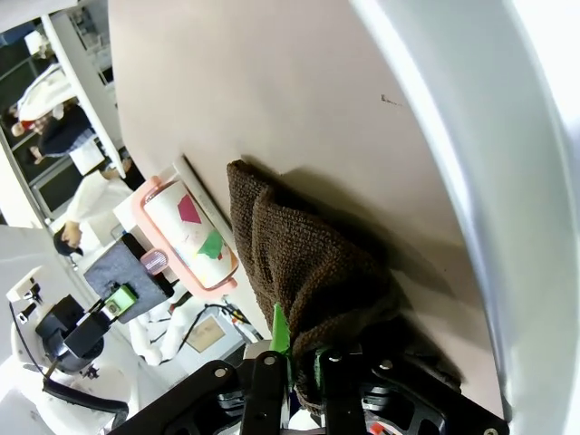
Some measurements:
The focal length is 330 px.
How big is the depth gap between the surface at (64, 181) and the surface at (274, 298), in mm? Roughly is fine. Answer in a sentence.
The difference in camera distance, the surface at (64, 181) minus the surface at (274, 298), is 4352 mm.
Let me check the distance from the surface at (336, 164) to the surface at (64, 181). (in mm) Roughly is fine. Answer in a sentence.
From the surface at (336, 164) to the surface at (64, 181) it is 5771 mm.
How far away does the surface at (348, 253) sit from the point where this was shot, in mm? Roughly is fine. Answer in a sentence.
The camera sees the surface at (348, 253) at a depth of 113 mm.
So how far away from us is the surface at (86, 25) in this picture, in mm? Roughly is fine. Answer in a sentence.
The estimated depth of the surface at (86, 25) from the camera is 2963 mm.
